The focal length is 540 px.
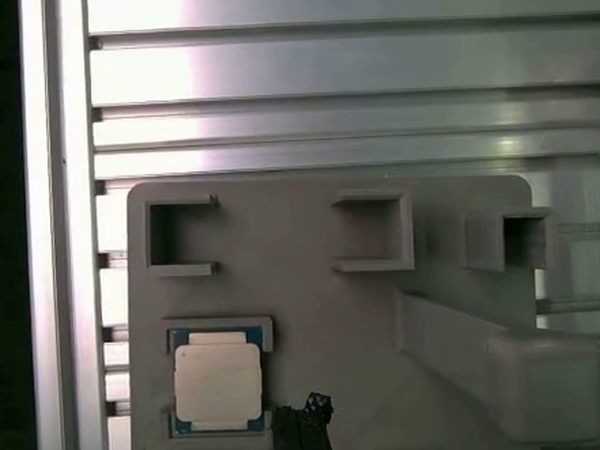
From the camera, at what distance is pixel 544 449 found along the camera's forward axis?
12.04 inches

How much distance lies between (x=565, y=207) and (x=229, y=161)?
18.8 cm

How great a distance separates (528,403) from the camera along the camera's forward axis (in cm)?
15.3

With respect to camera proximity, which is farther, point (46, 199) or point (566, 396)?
point (46, 199)

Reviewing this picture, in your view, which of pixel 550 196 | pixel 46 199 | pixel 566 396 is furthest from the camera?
pixel 550 196

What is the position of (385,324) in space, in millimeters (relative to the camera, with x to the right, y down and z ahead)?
(45, 53, 291)

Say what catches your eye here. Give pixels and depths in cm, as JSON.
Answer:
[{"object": "grey fixture", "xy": [306, 295], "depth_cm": 28.8}, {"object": "cpu", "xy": [218, 382], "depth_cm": 26.7}, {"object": "slatted aluminium bench", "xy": [374, 64], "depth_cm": 30.0}]

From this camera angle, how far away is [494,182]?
30.0 centimetres

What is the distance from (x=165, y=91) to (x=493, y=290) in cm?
20.8

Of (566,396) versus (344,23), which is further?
(344,23)

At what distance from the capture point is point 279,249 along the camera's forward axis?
28.7cm

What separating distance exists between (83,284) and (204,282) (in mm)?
66

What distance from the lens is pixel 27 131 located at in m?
0.282

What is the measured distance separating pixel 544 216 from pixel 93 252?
0.229 m

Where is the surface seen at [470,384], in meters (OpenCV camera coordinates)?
(0.059, 0.056, 0.194)

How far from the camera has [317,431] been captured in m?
0.154

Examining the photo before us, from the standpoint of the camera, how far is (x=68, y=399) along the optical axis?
0.283 metres

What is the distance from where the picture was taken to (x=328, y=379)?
288mm
